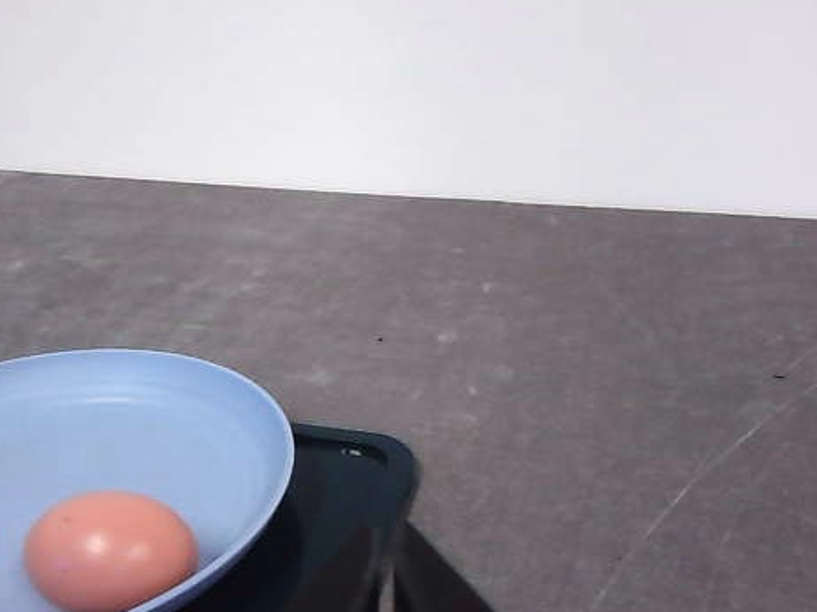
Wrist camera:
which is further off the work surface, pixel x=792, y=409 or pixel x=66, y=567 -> The one that's higher is pixel x=66, y=567.
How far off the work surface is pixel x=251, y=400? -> Pixel x=251, y=400 is 1.2 inches above the work surface.
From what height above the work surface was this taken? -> The camera is 8.8 inches above the work surface.
